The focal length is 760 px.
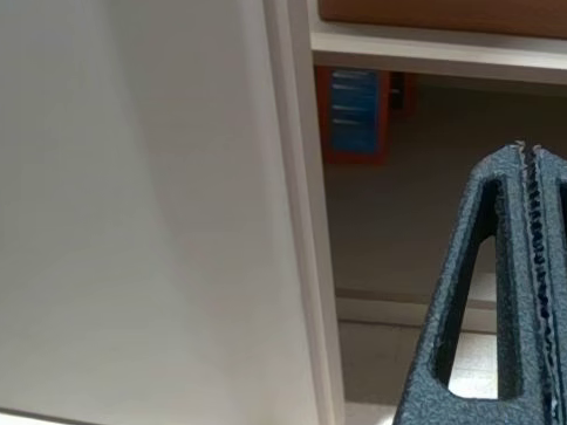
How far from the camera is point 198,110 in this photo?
23.39 inches

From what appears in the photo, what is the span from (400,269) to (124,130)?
0.510 m

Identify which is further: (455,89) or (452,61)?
(455,89)

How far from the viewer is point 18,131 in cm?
66.8

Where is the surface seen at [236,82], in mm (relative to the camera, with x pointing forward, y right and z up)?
(564, -32, 93)

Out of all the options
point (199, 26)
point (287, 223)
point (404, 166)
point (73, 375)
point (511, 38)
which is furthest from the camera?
point (404, 166)

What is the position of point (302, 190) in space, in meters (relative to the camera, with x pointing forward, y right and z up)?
(0.626, 0.017, 0.018)

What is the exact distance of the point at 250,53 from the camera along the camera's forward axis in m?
0.545

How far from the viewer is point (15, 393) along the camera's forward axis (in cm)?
96.9

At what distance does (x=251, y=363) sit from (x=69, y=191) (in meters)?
0.243

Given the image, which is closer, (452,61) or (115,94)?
(115,94)

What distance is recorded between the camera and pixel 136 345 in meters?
0.828

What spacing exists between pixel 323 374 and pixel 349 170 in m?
0.468

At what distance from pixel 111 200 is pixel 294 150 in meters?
0.181

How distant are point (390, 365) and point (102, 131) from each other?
0.510 meters

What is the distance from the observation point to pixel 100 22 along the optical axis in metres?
0.569

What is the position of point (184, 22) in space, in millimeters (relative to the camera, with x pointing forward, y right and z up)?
(547, -65, 130)

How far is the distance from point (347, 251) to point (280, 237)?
422 millimetres

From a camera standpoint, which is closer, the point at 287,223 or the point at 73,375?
the point at 287,223

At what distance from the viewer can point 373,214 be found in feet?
3.640

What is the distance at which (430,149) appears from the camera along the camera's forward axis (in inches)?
46.77

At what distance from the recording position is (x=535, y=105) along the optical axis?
122.4 centimetres

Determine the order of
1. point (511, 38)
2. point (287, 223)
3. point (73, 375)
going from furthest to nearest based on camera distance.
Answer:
point (73, 375)
point (511, 38)
point (287, 223)
